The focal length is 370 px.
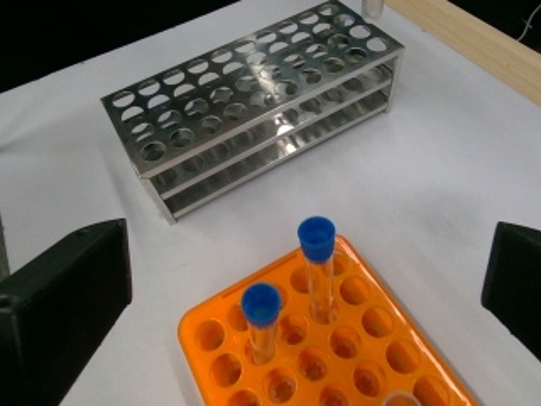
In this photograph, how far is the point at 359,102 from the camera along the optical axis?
35.8 cm

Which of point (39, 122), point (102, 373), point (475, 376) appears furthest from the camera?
point (39, 122)

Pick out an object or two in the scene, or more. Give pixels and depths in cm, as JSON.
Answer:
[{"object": "orange rack", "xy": [333, 356], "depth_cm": 20.9}]

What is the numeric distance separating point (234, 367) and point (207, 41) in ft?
1.30

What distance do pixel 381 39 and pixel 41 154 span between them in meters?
0.36

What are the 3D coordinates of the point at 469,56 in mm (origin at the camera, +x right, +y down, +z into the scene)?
(238, -175, 438)

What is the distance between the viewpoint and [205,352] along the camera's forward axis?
0.22 m

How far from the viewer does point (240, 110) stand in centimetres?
29.3

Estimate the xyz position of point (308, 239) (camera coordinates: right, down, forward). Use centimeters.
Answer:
(1.6, 1.6, 15.9)

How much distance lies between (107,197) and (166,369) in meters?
0.17

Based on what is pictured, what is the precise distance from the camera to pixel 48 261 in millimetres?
71

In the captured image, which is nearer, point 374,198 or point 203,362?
point 203,362

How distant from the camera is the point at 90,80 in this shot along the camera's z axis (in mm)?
442

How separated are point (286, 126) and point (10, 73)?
88.3 cm

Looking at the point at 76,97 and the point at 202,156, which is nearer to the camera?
the point at 202,156

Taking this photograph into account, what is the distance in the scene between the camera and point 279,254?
0.30 metres

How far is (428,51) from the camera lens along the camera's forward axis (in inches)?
16.42

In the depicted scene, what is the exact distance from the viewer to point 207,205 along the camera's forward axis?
331 millimetres
